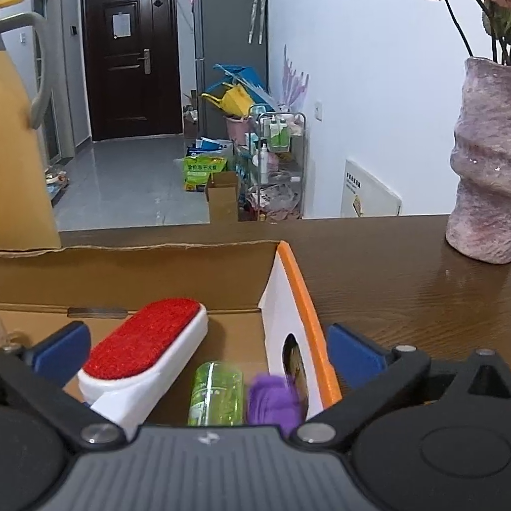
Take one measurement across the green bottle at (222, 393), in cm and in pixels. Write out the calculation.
Real span ≈ 3.1 cm
Edge pixels: (192, 393), (244, 394)
Apparent span = √((244 - 192)² + (394 - 393)²) = 52 px
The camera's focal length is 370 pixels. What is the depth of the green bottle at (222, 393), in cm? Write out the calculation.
Depth = focal length × real span / apparent span = 370 × 3.1 / 52 = 22.1 cm
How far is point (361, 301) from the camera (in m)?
0.32
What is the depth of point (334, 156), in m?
1.47
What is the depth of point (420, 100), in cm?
80.0
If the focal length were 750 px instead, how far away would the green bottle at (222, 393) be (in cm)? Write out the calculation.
Depth = focal length × real span / apparent span = 750 × 3.1 / 52 = 44.7 cm
